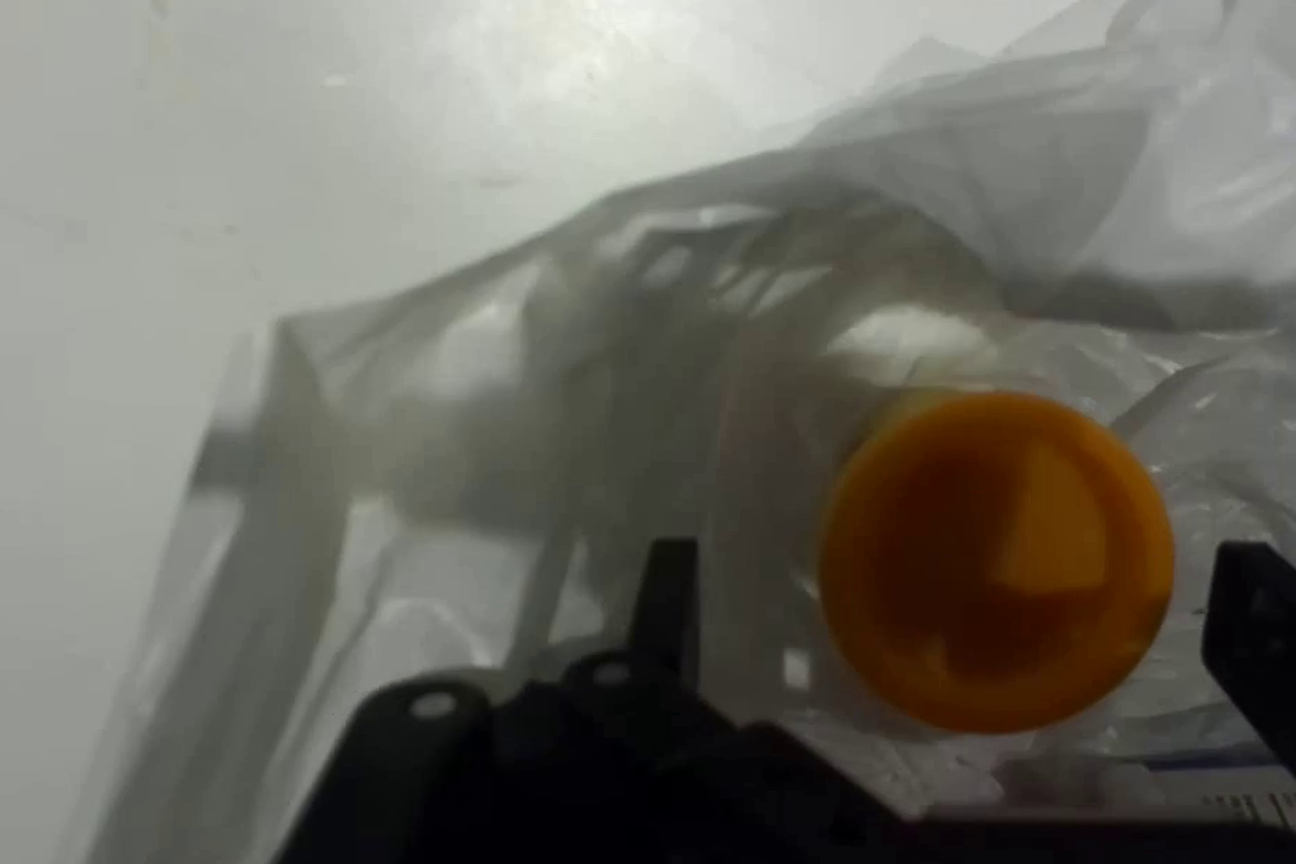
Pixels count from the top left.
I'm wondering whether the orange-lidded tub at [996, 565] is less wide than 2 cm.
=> No.
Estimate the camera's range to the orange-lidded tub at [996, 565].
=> 14.8 cm.
